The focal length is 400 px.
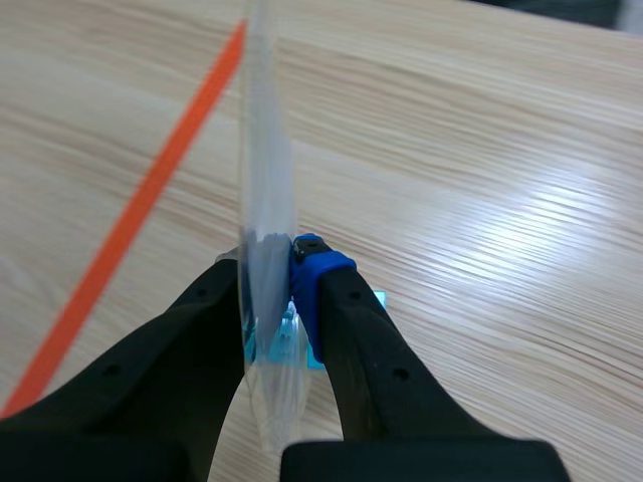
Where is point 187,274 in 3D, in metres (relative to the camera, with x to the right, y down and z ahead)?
(-0.092, 0.023, 0.258)

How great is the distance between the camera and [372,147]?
10.59 inches

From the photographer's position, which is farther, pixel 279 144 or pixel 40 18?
pixel 40 18

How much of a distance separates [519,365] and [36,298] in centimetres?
31.2

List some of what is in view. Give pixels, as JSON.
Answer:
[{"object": "fern card", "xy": [266, 201]}]

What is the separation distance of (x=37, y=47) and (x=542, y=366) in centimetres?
46.6

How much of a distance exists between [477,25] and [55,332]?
0.367 metres

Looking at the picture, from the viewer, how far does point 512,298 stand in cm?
22.6

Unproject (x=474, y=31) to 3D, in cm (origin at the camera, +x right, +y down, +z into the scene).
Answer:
(10.9, -15.3, 28.7)

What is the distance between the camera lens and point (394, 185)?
25.8 cm

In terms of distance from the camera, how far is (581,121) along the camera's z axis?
0.833 feet

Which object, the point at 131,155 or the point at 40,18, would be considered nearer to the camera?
the point at 131,155

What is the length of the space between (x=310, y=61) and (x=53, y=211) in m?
0.223

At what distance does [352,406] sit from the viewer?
0.076 metres

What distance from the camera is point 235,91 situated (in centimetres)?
30.0

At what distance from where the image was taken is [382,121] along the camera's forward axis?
0.900 ft

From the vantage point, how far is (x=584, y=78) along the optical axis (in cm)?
26.3

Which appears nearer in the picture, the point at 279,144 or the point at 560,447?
the point at 560,447
